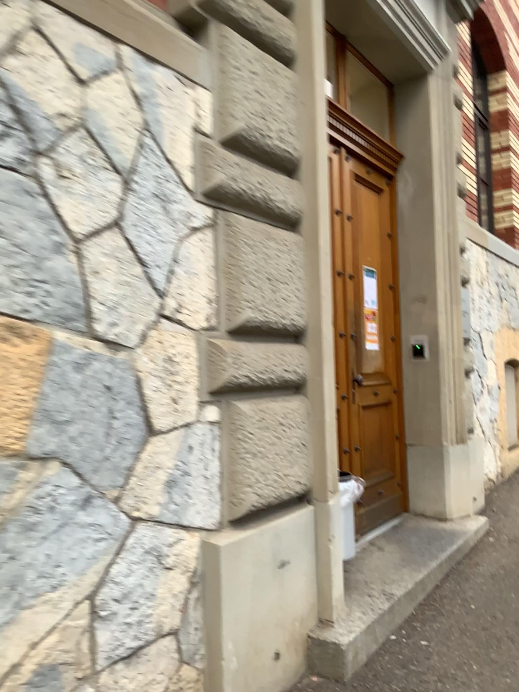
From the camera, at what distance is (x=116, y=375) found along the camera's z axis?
1899mm

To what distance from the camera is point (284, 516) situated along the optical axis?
250cm

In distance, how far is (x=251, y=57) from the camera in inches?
99.2

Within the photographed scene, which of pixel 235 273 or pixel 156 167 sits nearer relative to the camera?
pixel 156 167

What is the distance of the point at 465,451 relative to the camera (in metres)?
4.73

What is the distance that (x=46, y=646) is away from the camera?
5.28ft

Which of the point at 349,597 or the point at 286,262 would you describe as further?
the point at 349,597

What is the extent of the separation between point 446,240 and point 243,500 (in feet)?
9.81

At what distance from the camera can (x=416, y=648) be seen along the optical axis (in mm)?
2689

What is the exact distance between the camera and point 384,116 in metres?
4.53

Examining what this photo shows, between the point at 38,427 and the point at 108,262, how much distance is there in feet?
1.91

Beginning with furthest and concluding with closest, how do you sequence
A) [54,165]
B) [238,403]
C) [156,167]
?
[238,403] > [156,167] > [54,165]

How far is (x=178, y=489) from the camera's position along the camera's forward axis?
6.86ft

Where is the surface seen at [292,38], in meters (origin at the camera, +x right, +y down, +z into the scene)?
(0.16, -1.43, 2.72)

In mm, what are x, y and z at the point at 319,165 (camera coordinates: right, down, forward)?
(300, -858, 2828)

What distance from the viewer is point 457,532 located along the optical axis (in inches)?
159

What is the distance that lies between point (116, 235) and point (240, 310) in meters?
0.63

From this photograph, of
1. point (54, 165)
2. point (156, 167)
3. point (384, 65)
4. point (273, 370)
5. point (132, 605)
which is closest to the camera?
point (54, 165)

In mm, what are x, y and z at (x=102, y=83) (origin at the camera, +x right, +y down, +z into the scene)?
(-521, -852, 1915)

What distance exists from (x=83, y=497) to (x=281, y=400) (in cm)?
103

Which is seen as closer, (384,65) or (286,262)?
(286,262)

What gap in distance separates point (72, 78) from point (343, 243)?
2.32 m

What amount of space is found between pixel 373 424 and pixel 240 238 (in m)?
2.34
